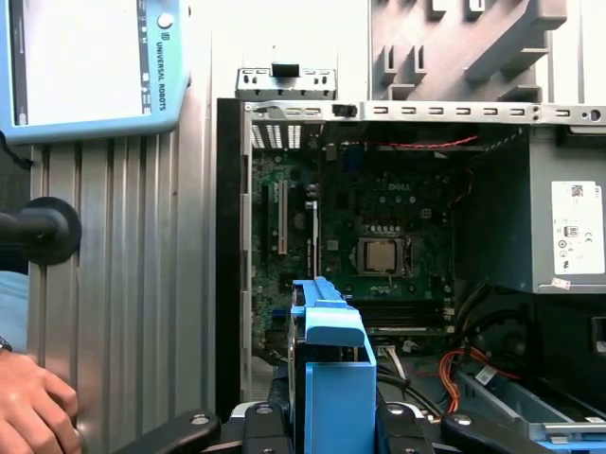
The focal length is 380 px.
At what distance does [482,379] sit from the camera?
40.6cm

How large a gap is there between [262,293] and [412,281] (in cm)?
17.8

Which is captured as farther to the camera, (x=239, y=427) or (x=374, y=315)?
(x=374, y=315)

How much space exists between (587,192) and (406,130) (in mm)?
161

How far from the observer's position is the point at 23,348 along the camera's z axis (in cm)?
46.9

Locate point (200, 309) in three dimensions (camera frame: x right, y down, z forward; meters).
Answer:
(-0.126, 0.095, 0.457)

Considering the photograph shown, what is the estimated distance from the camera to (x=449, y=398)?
0.391 metres

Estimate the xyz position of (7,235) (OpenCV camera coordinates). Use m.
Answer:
(-0.306, 0.004, 0.383)

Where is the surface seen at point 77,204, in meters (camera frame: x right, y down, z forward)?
(-0.280, -0.034, 0.460)

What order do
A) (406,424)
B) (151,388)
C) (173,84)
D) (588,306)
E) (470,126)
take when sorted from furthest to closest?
1. (151,388)
2. (173,84)
3. (588,306)
4. (470,126)
5. (406,424)

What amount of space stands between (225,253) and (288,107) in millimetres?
124

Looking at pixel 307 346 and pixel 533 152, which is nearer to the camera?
pixel 307 346

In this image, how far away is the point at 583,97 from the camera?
0.477m

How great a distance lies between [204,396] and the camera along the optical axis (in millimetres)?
453

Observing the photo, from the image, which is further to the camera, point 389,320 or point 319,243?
point 389,320

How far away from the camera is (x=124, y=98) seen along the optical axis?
0.429 metres

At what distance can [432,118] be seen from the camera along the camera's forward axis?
29.4 cm

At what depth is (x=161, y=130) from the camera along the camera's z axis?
43.1 cm

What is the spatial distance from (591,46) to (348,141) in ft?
1.191

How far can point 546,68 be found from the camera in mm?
478

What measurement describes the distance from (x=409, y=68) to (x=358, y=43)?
0.074 metres

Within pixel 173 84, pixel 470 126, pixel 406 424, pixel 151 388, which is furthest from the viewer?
pixel 151 388

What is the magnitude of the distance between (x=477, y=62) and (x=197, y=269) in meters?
0.415
